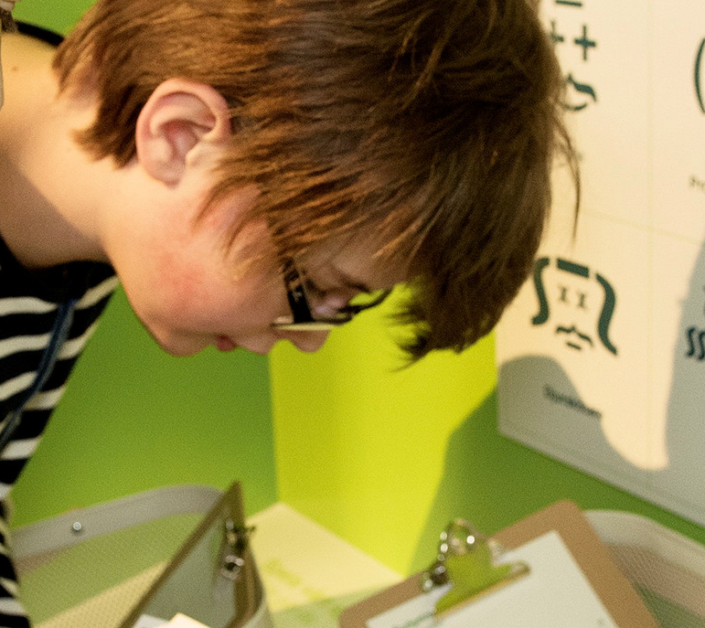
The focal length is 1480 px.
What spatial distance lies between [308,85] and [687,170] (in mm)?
285

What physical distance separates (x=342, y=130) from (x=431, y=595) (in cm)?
33

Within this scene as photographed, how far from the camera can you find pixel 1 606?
106cm

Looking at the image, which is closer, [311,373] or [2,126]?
[2,126]

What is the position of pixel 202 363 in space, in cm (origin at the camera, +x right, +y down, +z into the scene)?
(-14, 5, 140)

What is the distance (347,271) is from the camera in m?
0.87

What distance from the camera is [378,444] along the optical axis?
1.34 metres

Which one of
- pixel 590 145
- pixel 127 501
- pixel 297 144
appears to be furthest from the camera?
pixel 127 501

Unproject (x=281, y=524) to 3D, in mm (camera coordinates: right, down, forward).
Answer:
(-70, 207, 1461)

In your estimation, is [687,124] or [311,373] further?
[311,373]

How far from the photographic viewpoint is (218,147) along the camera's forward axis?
33.1 inches

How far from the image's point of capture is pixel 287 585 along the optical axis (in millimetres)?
1342

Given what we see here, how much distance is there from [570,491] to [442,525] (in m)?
0.17

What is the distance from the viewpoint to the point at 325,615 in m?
1.29

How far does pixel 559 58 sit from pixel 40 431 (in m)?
0.47

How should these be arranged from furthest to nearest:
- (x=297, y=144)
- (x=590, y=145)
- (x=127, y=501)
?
(x=127, y=501), (x=590, y=145), (x=297, y=144)

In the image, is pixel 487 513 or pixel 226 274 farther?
pixel 487 513

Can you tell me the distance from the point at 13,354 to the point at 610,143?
1.43 feet

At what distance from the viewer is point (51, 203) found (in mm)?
949

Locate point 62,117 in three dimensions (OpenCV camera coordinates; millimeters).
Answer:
(-183, -124, 934)

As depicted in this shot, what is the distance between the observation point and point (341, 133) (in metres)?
0.82

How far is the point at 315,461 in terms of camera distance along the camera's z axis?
143 centimetres

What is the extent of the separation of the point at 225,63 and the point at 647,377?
0.40 m
